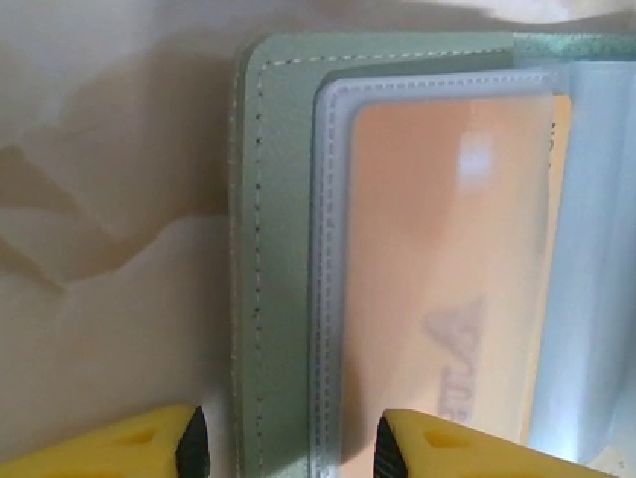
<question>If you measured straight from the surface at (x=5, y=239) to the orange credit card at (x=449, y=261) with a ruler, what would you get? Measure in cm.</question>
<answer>About 7.0 centimetres.</answer>
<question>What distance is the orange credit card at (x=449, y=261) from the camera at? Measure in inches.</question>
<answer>Somewhere near 4.1 inches.</answer>
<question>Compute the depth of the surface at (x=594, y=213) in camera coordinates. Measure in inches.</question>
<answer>5.2 inches, roughly.</answer>
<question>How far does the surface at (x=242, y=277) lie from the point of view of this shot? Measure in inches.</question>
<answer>The camera is 3.3 inches from the surface at (x=242, y=277).</answer>
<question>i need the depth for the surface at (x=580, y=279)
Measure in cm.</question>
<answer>I'd estimate 13.6 centimetres.</answer>
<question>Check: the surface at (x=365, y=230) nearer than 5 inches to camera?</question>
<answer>Yes.</answer>
